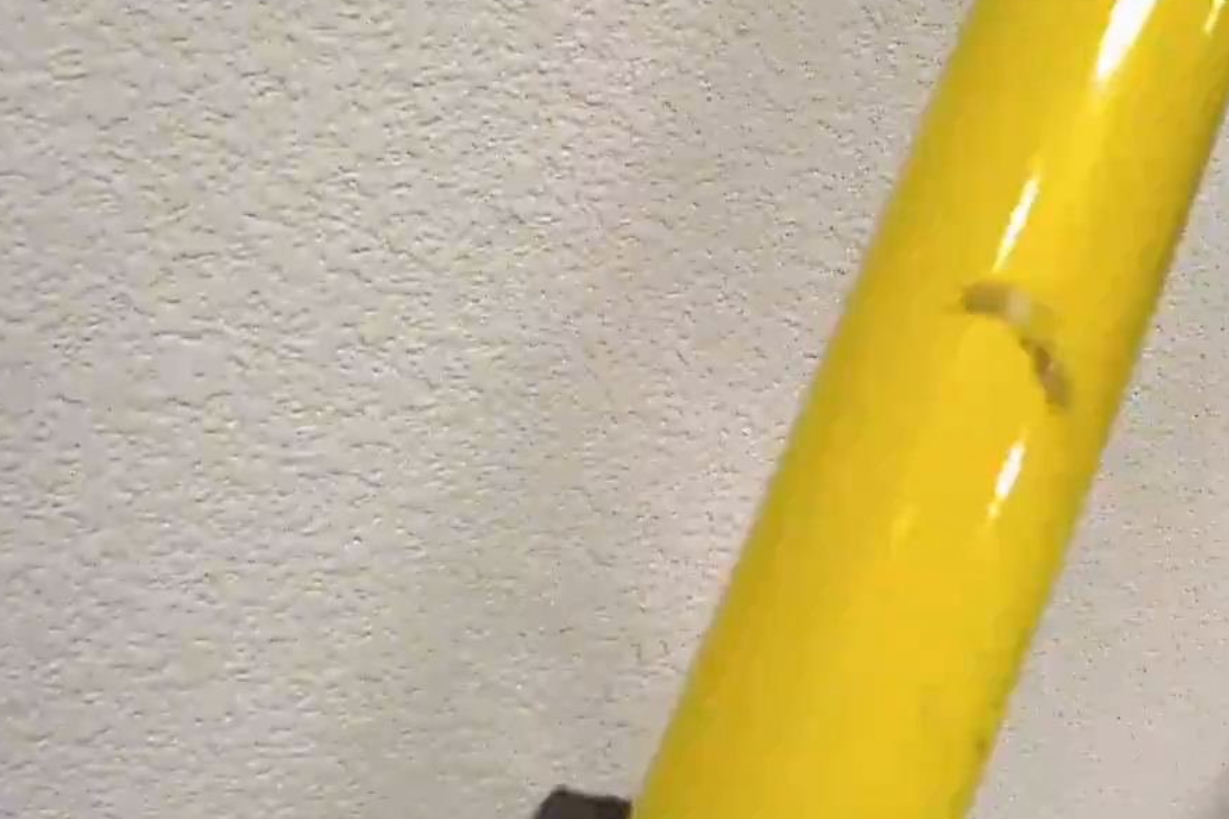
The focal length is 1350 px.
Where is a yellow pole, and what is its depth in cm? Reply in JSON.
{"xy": [816, 774], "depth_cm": 10.3}
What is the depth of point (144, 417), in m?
0.28
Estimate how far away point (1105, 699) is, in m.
0.53
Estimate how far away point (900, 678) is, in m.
0.10
